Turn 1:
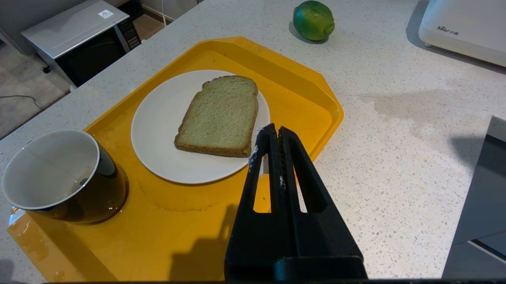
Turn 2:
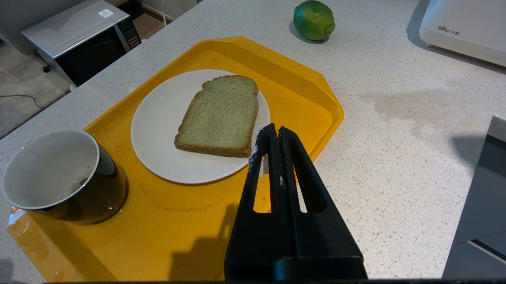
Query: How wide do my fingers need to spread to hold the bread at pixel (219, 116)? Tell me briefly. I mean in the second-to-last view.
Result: Maybe 4.0 inches.
